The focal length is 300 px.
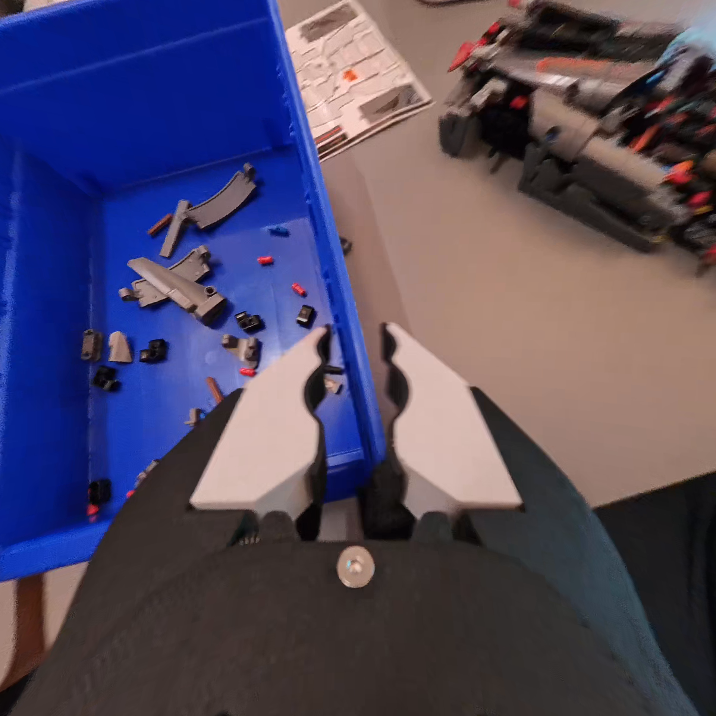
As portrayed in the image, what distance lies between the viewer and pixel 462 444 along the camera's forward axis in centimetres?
7.5

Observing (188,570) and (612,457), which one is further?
(612,457)

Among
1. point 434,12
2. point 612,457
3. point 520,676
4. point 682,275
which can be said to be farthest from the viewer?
point 434,12

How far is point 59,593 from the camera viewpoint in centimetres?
19.1

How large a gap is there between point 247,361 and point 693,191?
0.308 m

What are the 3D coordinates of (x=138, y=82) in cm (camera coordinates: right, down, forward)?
(-14.8, -18.5, 20.2)

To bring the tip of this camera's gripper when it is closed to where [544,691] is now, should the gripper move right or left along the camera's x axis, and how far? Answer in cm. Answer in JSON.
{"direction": "right", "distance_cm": 2.3}

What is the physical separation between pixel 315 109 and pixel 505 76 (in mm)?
156

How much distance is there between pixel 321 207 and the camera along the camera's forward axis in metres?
0.122

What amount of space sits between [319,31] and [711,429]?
1.491 ft

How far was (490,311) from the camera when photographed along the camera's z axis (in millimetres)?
213

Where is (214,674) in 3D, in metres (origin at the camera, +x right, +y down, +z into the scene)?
(-0.019, 0.041, 0.039)

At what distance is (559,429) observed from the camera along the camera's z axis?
0.627 ft

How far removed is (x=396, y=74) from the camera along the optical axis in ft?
0.887

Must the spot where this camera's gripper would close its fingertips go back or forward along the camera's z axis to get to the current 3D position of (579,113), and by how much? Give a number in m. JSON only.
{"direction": "forward", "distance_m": 0.036}

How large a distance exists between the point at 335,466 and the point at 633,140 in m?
0.287

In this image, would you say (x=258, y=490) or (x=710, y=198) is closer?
(x=258, y=490)

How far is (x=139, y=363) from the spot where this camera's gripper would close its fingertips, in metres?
0.175

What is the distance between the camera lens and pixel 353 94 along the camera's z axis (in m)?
0.270

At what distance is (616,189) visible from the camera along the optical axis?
192mm

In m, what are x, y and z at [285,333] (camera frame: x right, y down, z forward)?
(-0.053, -0.017, 0.217)

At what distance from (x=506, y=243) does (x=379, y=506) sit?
211 mm

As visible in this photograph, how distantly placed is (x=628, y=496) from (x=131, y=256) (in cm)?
38.9

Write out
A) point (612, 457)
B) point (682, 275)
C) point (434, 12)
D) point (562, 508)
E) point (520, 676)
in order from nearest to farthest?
point (520, 676) < point (562, 508) < point (612, 457) < point (682, 275) < point (434, 12)

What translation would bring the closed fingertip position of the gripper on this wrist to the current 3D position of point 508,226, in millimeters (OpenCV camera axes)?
(114, -84, 76)

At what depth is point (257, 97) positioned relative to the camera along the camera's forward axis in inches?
8.81

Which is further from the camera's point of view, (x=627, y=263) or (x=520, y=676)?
(x=627, y=263)
